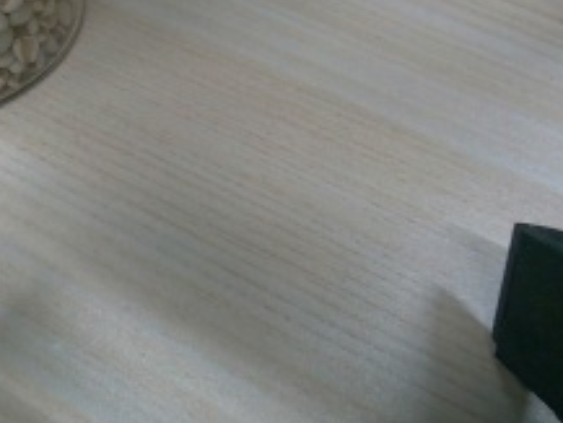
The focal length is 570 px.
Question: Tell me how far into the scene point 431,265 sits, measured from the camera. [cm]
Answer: About 11.1 centimeters.

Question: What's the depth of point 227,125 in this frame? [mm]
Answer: Approximately 119 millimeters.

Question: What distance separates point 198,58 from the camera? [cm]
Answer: 12.6 centimeters, roughly.

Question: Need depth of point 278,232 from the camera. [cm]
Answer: About 10.9 centimeters.

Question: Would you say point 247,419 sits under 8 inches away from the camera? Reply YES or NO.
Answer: YES

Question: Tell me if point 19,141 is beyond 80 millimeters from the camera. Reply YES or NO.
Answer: YES

